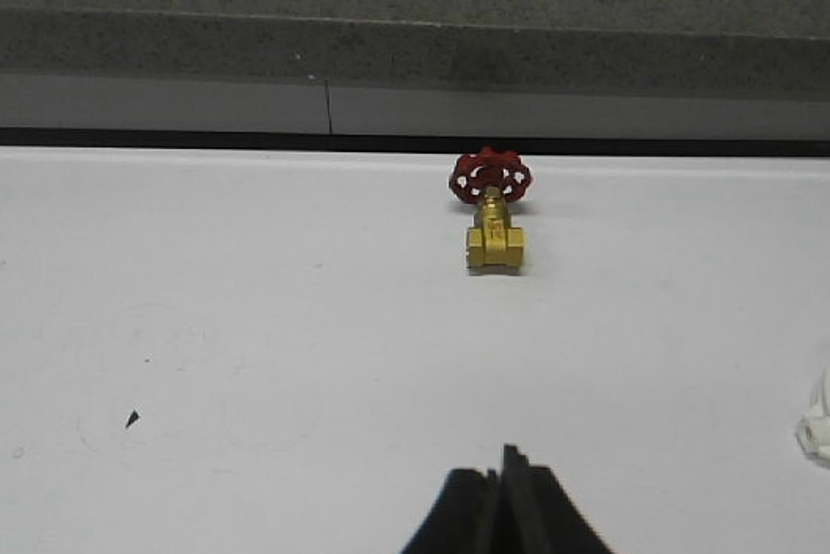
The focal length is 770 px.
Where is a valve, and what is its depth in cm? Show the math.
Position in the image: (490, 179)
Edges: (480, 271), (493, 151)
Size in the image = sqrt((493 - 480)^2 + (271 - 151)^2) = 121 px
Real size: about 7.5 cm
Depth = focal length * real size / size in the image = 770 * 7.5 / 121 = 47.7 cm
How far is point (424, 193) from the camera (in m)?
0.52
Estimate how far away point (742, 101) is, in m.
0.54
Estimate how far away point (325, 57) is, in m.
0.49
